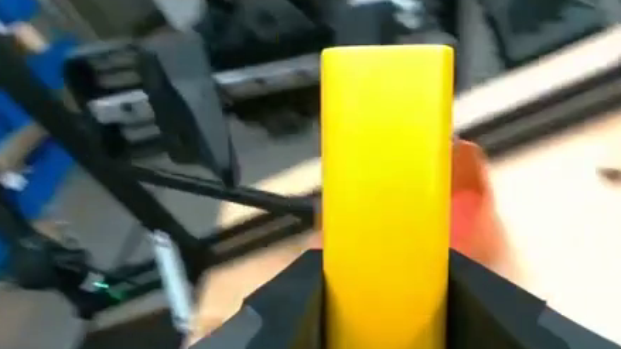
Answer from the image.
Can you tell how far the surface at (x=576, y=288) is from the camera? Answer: 16.2 inches
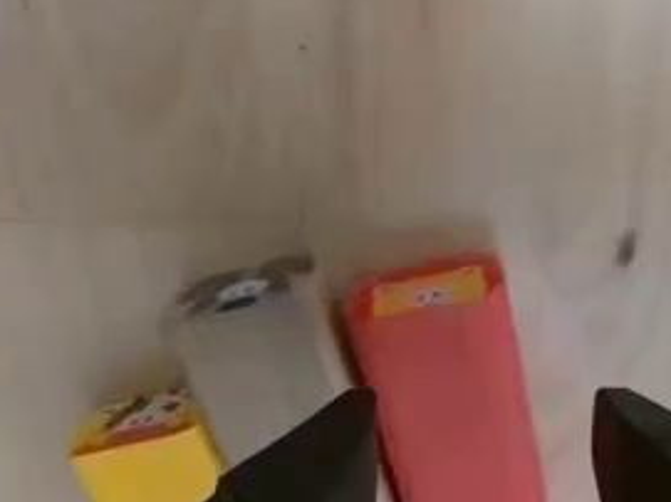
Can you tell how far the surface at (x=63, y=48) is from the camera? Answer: 4.7 inches
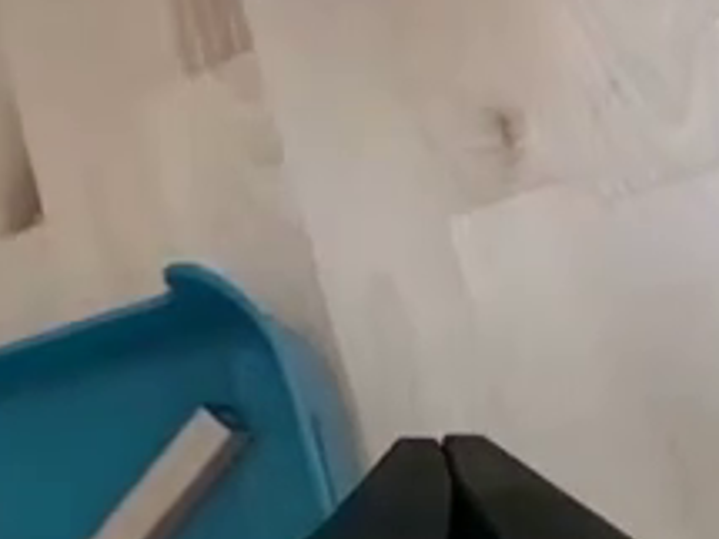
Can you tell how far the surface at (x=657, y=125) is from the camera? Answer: 13.2 inches
